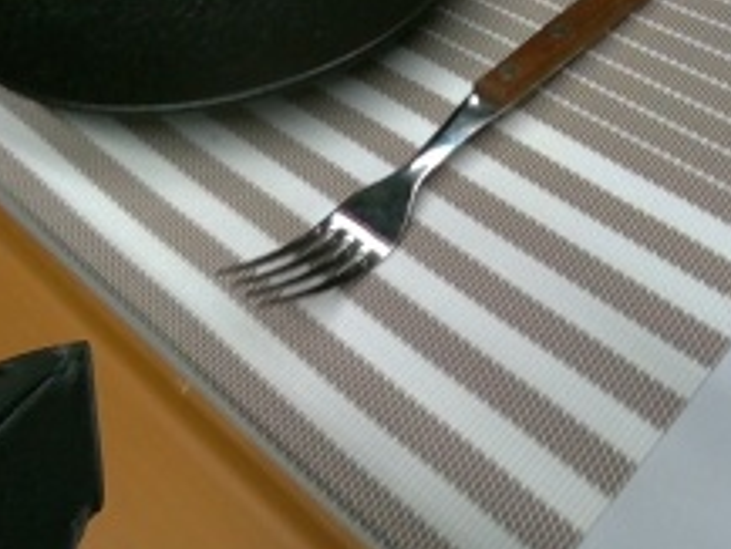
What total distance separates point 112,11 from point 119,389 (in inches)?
6.31

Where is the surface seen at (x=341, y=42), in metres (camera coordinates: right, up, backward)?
(-0.008, 0.077, -0.247)

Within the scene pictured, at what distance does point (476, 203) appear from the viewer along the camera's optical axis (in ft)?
0.750

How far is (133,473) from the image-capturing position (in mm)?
187

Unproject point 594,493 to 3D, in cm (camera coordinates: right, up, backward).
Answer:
(5.6, -5.4, -17.5)

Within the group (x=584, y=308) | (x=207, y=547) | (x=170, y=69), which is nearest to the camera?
(x=207, y=547)

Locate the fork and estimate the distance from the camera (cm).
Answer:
(429, 146), 23.7 cm

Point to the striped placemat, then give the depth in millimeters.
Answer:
(608, 298), 205 millimeters

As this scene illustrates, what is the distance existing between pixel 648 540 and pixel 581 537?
1.5 centimetres

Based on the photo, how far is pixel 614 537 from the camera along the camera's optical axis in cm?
16.9

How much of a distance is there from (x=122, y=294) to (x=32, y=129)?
0.287 feet

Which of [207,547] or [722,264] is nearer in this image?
[207,547]

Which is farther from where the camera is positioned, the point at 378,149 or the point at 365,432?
the point at 378,149

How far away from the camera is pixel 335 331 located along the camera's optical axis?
0.209 meters

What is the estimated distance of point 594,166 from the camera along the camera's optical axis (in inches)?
9.11

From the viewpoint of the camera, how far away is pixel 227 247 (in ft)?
0.753

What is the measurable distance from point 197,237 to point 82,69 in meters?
0.079

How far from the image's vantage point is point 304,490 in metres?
0.172

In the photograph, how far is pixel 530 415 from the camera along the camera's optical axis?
18.8 cm
